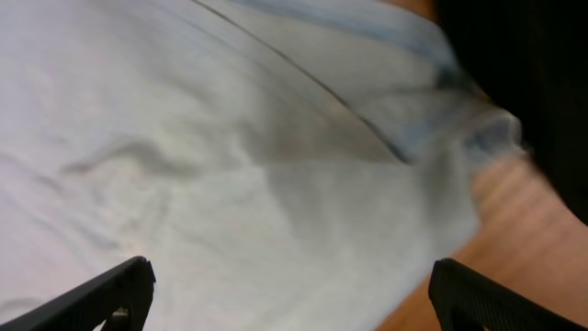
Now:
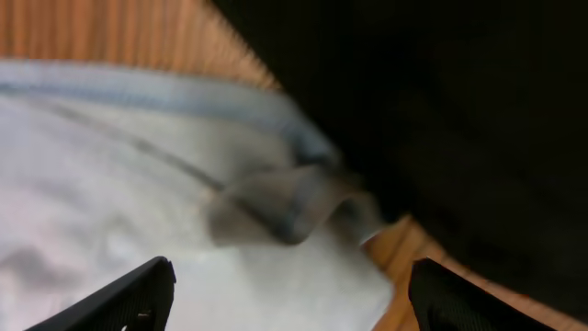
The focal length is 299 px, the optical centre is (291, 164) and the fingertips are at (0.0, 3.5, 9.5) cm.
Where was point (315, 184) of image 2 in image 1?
[456, 108]
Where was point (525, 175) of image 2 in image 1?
out of view
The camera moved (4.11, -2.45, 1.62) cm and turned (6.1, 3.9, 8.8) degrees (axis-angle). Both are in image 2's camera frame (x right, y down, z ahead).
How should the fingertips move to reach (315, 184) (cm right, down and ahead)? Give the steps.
Same point in image 1: (456, 108)
Lens distortion: small
With the camera's turn undone = (456, 108) rotated by (-6.1, -3.9, -8.8) degrees = (420, 120)
Disparity in x = 420 - 315 = 105 px
Pixels from centre = 420 - 291 = 129 px
Depth = (focal length * move right - pixels from centre * move ahead) / disparity = (299 * 4.11 - 129 * 1.62) / 105 = (1228.89 - 208.98) / 105 = 1019.91 / 105 = 9.7 cm
Right of the camera = (x - centre x) * depth / focal length = (315 - 291) * 9.7 / 299 = 0.8 cm
Down from the camera = (y - centre y) * depth / focal length = (184 - 164) * 9.7 / 299 = 0.6 cm
Offset = (right, down, depth) - fingertips = (0.8, 0.6, 9.7) - (0.0, 3.5, 9.5) = (0.8, -2.9, 0.2) cm
Between the fingers? no
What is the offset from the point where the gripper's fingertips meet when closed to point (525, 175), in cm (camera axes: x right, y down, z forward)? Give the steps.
Same point in image 1: out of view, so can't triangulate
Depth: about 9.9 cm
Right of the camera = (x - centre x) * depth / focal length = (525 - 291) * 9.9 / 299 = 7.7 cm
Down from the camera = (y - centre y) * depth / focal length = (175 - 164) * 9.9 / 299 = 0.4 cm
Offset = (right, down, depth) - fingertips = (7.7, 0.4, 9.9) - (0.0, 3.5, 9.5) = (7.7, -3.1, 0.4) cm
Between the fingers? no
